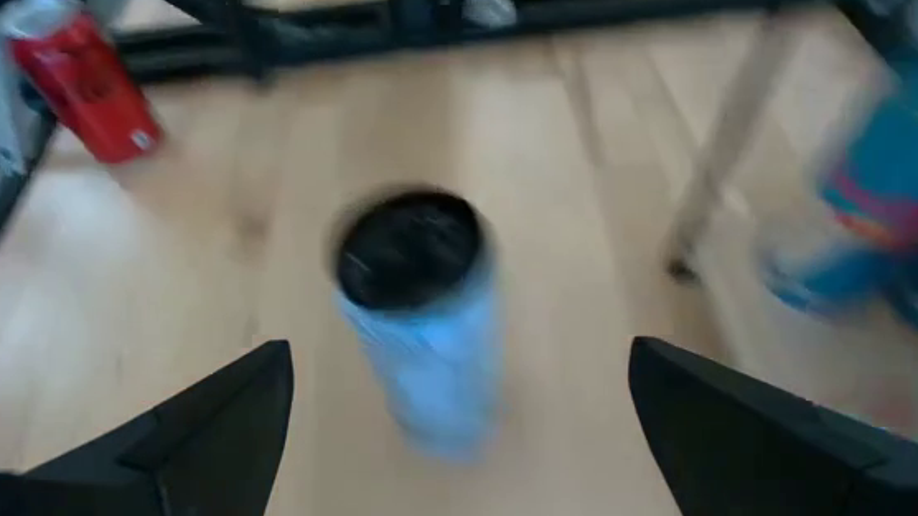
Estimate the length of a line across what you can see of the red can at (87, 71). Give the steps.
Real size ≈ 6.4 cm
Edges: (46, 99), (114, 53)
Size in pixels = sqrt((114 - 46)^2 + (99 - 53)^2) = 82 px
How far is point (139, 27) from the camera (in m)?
0.547
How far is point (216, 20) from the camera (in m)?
0.474
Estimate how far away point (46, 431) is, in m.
0.328
